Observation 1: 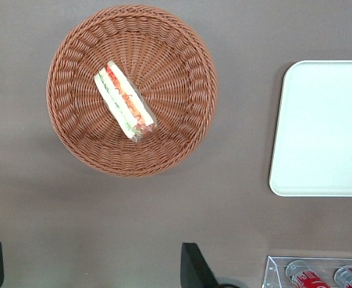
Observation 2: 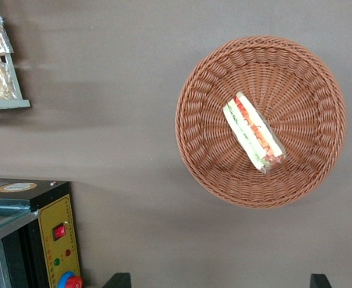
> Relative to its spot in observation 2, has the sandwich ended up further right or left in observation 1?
Left
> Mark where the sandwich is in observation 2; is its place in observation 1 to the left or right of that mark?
Left
